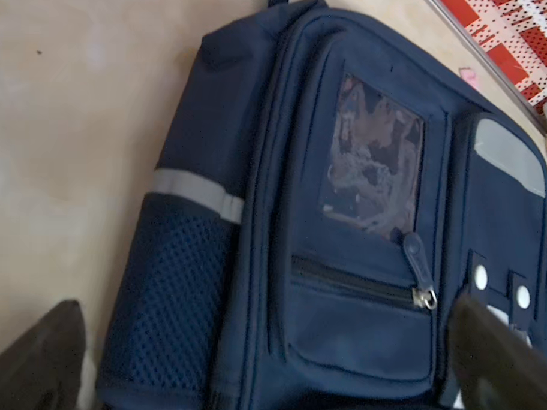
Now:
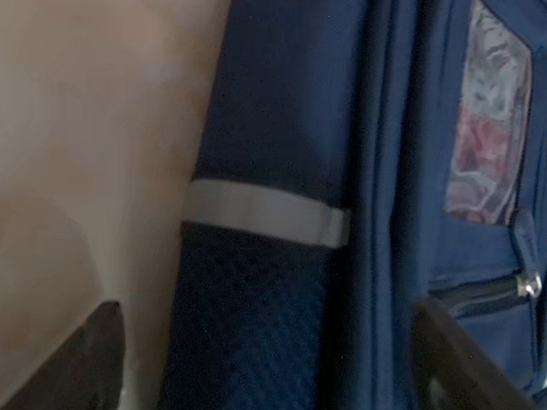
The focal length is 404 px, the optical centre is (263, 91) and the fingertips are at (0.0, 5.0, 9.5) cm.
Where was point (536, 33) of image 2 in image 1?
[419, 103]
